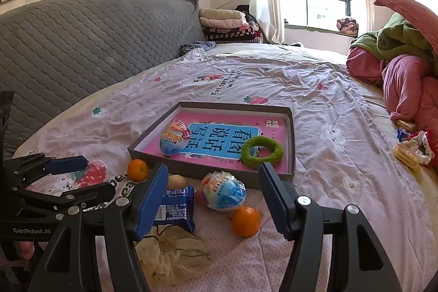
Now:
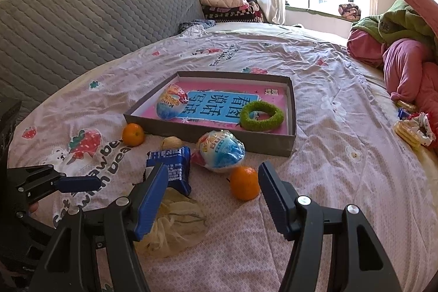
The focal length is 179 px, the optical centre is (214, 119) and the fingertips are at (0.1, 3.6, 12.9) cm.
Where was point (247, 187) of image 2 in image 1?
[248, 225]
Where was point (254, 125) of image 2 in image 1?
[254, 162]
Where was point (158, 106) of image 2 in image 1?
[161, 142]
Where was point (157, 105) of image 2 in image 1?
[160, 141]
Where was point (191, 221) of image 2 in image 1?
[196, 256]
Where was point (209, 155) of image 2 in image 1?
[212, 197]
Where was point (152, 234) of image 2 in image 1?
[158, 265]
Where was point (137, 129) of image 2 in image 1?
[142, 164]
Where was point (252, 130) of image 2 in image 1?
[253, 168]
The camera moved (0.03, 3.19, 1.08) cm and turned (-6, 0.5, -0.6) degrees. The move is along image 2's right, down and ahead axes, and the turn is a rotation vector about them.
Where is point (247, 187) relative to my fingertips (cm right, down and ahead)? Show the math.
In image 1: (248, 225)
Lens distortion: too large to triangulate
Depth by eye ≈ 17.8 cm
Right of the camera ≈ 3.5 cm
Down from the camera ≈ 7.2 cm
From the fingertips = (right, down, depth) - fingertips = (3.5, 7.2, 17.8) - (0.1, 3.6, 12.9) = (3.4, 3.6, 4.9) cm
Between the fingers? no
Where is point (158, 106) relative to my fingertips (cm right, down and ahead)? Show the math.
In image 1: (161, 142)
Lens distortion: too large to triangulate
Depth by eye ≈ 31.7 cm
Right of the camera ≈ -10.4 cm
Down from the camera ≈ -2.5 cm
From the fingertips = (right, down, depth) - fingertips = (-10.4, -2.5, 31.7) - (0.1, 3.6, 12.9) = (-10.5, -6.1, 18.8) cm
Between the fingers? no
